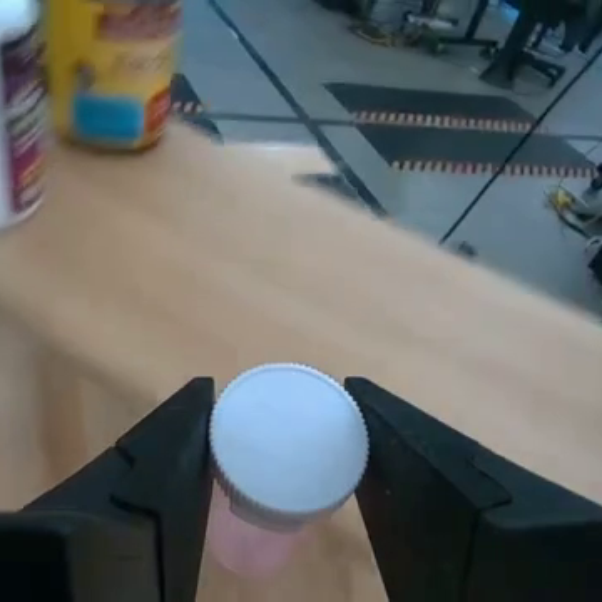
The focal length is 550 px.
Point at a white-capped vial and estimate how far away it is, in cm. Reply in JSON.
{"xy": [286, 438], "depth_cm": 8.9}
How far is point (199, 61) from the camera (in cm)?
308.0
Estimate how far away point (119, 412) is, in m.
0.371
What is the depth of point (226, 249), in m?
0.281
